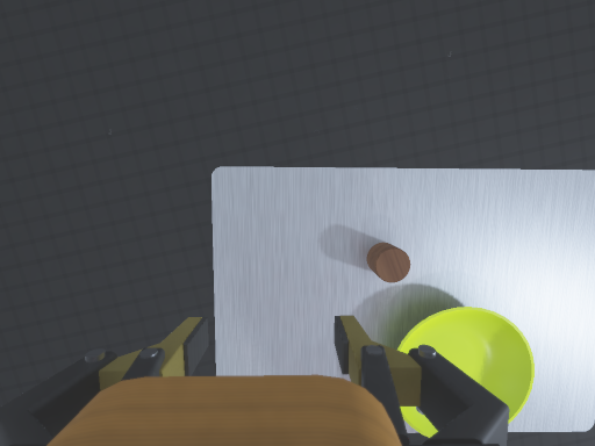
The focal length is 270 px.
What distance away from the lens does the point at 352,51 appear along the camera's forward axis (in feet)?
0.902

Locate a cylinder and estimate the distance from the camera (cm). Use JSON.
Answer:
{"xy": [388, 261], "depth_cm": 26.6}

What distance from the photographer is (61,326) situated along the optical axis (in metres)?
0.300

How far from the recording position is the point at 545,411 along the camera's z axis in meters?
0.320

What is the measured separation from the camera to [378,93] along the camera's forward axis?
28.0 centimetres

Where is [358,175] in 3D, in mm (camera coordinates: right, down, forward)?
(64, -49, 287)

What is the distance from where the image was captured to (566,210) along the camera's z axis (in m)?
0.295

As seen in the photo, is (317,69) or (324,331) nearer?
(317,69)

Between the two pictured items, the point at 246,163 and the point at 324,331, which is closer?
the point at 246,163

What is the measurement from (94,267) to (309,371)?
26.1 cm

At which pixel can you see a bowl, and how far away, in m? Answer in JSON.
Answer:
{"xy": [477, 354], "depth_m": 0.306}

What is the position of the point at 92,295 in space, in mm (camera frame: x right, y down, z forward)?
(-222, 79, 297)

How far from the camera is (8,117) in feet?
0.906

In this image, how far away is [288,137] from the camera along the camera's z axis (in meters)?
0.283

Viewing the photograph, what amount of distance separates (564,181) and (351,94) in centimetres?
24.5

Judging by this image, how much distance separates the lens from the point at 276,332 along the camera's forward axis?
30.4cm

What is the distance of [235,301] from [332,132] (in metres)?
0.208

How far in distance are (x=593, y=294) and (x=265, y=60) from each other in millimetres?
436
